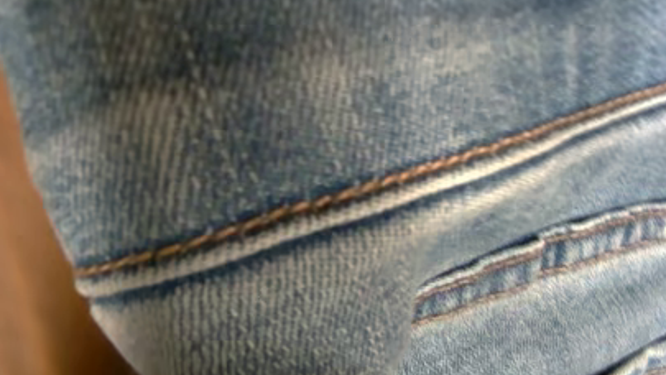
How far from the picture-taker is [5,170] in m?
0.086

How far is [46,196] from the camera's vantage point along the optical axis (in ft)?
0.287

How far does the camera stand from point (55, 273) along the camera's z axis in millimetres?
90

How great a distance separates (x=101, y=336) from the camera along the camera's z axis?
0.311ft
